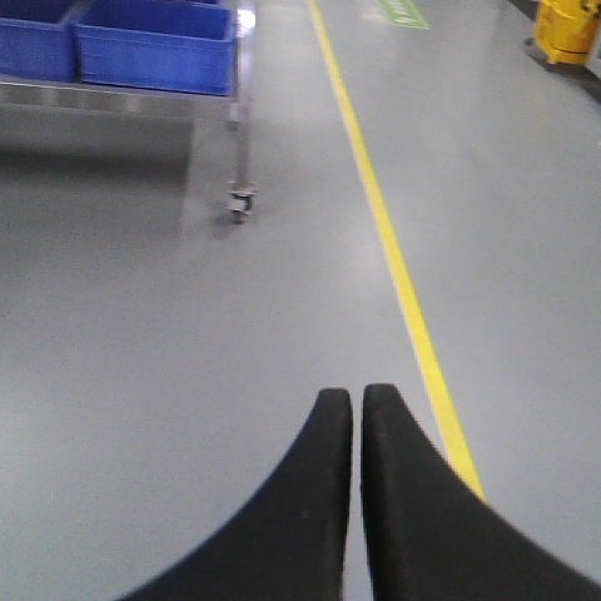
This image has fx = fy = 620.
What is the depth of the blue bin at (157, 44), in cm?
162.5
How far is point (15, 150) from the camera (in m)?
2.114
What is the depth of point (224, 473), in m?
1.249
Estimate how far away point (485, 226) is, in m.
2.181
